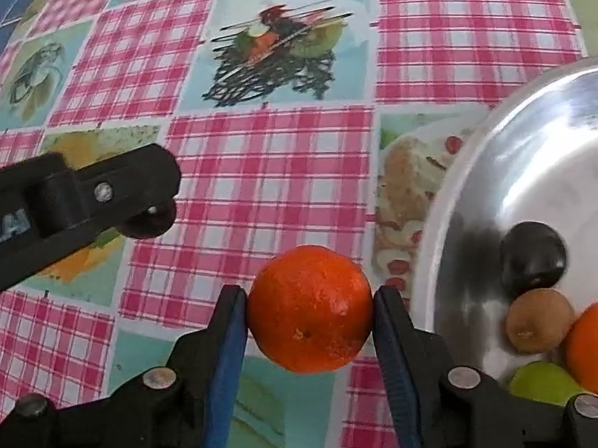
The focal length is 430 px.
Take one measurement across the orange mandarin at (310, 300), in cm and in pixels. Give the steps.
Physical span ≈ 3.8 cm
Edge pixels: (310, 245), (310, 374)
Apparent span = 374 − 245 = 129 px
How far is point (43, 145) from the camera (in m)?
0.277
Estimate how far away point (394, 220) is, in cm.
18.9
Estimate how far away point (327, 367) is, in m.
0.117
